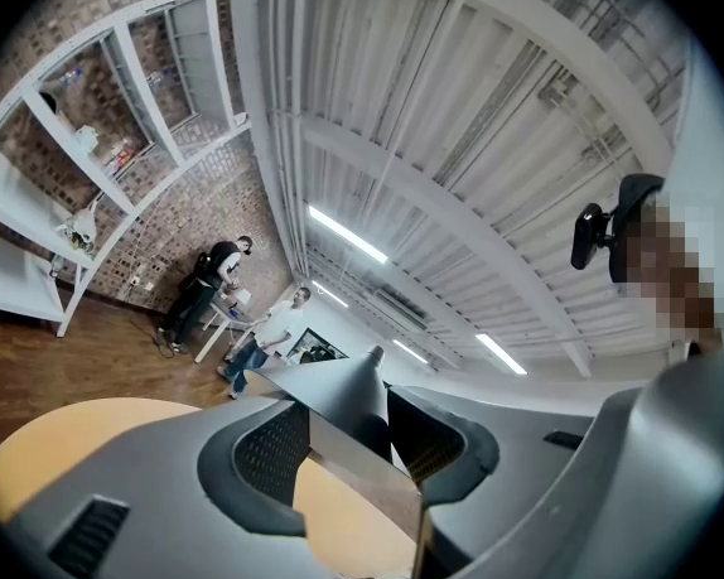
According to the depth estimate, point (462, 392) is 13 feet from the camera.
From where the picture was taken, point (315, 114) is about 5 feet away.
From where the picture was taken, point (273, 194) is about 8 feet away.
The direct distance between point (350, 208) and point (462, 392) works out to 15 feet.
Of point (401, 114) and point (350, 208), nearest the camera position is point (401, 114).
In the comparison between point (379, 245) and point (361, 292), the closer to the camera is point (379, 245).
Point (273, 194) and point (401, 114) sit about 7 feet from each other.
